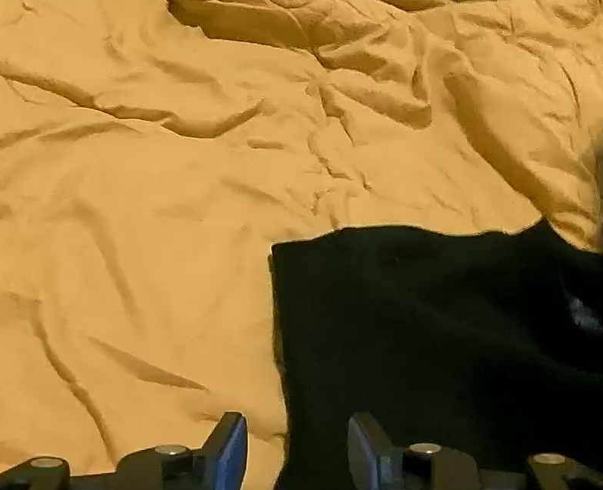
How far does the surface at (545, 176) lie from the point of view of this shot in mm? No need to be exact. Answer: Looks like 565 millimeters.
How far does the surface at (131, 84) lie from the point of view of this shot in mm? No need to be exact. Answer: Looks like 495 millimeters.
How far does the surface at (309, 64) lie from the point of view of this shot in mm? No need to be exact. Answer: Looks like 638 millimeters.
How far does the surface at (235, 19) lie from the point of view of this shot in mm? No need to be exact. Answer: Looks like 641 millimeters.
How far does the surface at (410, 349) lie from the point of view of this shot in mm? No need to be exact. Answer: Looks like 322 millimeters.
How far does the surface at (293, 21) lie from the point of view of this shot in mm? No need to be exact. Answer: Looks like 645 millimeters.
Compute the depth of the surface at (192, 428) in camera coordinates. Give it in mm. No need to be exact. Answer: The depth is 260 millimeters.
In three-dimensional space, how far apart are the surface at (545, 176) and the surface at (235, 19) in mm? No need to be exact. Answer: Just about 395 millimeters.
